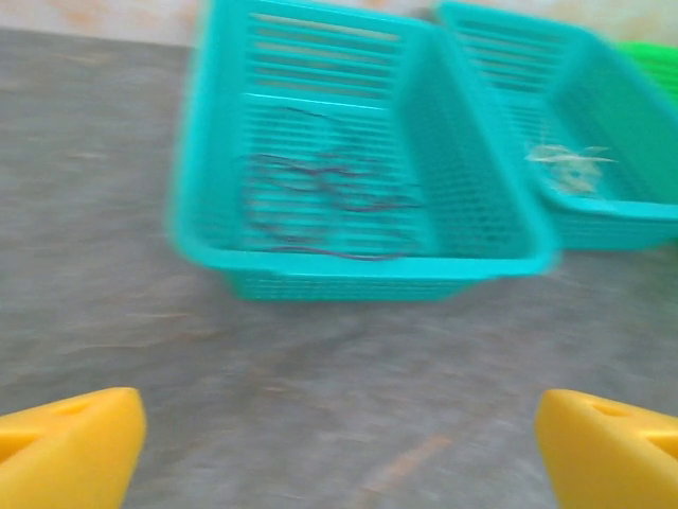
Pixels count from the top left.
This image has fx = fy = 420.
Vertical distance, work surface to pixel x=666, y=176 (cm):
6
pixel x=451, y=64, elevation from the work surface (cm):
10
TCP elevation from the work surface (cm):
21
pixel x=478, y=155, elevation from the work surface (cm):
9
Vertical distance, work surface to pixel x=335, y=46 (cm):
7
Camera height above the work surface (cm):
30
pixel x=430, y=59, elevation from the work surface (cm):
8
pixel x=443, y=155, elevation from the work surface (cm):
5
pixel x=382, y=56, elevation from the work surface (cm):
6
